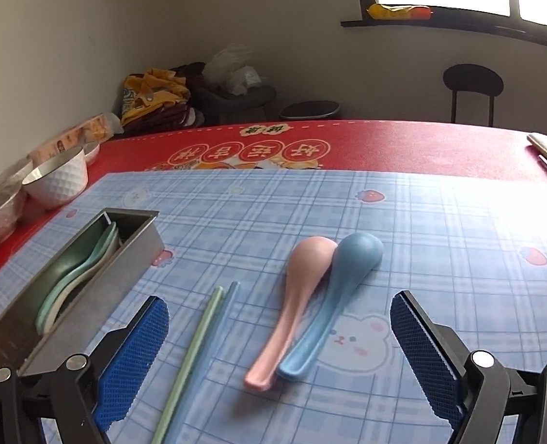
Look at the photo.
Pick the farther one: the green chopsticks at (185, 374) or the tray at (54, 311).
The tray sits farther back.

what is distance of the pink spoon at (291, 311) to the camera
I need it in centimeters. Roughly is fine.
Looks like 20 centimetres.

In this picture, how far from the camera is the spot at (496, 229), in centimeters? Roughly is fine.
Around 22 centimetres.

Along the optical axis, what's the offset from the spot at (390, 262) to the spot at (251, 222), in centimeters? Roughly is fine.
8 centimetres more distance.

